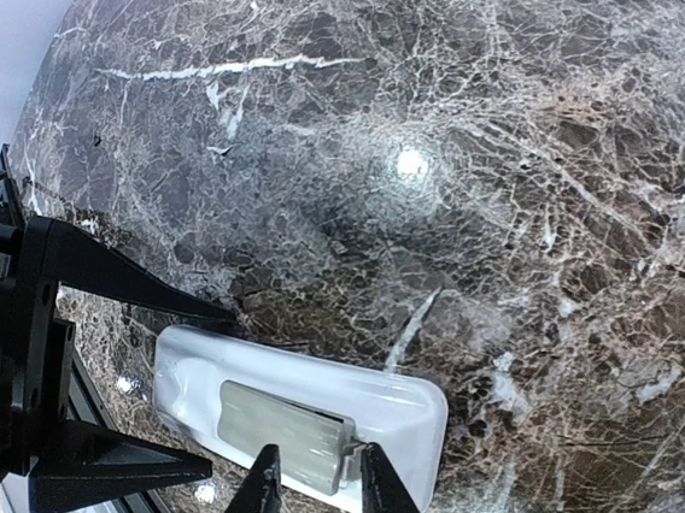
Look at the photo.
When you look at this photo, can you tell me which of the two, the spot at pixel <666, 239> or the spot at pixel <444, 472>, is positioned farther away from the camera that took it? The spot at pixel <444, 472>.
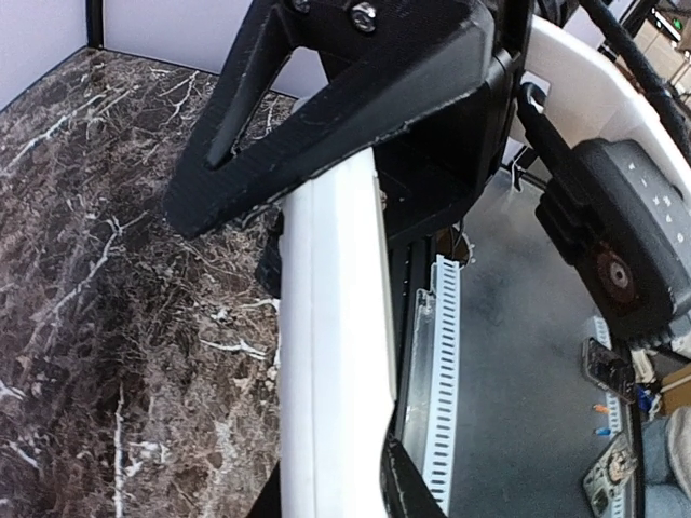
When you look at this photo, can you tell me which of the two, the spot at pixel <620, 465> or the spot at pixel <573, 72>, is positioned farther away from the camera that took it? The spot at pixel <620, 465>.
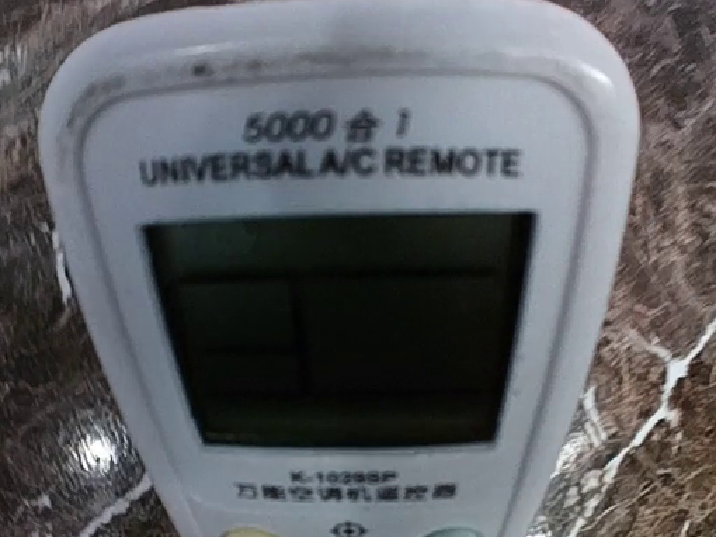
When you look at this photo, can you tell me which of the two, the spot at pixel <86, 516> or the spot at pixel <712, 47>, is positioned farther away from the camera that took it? The spot at pixel <712, 47>.
